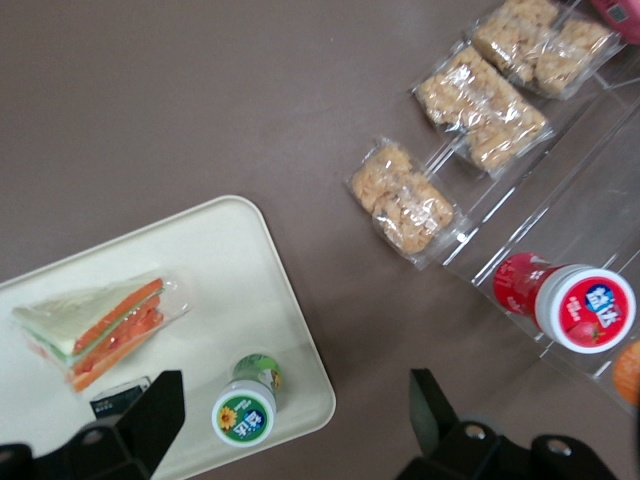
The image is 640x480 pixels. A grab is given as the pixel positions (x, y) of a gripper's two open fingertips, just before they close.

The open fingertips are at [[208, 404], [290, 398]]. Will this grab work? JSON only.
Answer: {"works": true}

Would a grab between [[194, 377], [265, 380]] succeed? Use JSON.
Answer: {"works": false, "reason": "finger_hits_object"}

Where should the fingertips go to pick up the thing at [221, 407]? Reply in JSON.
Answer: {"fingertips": [[210, 388], [287, 413]]}

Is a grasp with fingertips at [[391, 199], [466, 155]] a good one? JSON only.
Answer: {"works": false, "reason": "finger_hits_object"}

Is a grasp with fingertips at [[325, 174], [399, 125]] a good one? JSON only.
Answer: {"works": false, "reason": "slips"}

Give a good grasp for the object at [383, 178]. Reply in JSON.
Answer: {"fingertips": [[363, 230], [435, 171]]}

